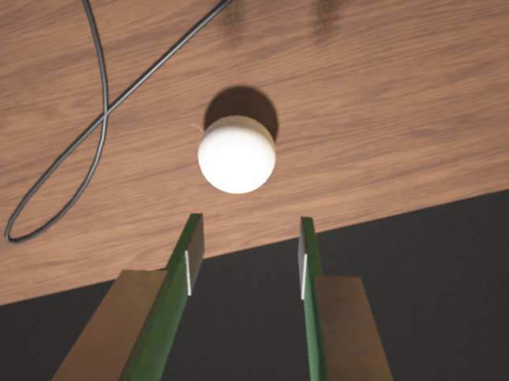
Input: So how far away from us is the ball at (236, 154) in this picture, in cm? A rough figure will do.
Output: 26 centimetres
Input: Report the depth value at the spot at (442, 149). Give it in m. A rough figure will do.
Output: 0.32 metres
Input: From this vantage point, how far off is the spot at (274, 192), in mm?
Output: 338 millimetres
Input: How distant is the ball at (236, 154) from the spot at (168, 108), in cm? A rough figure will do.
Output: 8 centimetres
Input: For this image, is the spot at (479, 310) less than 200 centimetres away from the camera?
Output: yes
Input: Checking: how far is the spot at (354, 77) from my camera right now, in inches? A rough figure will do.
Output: 12 inches
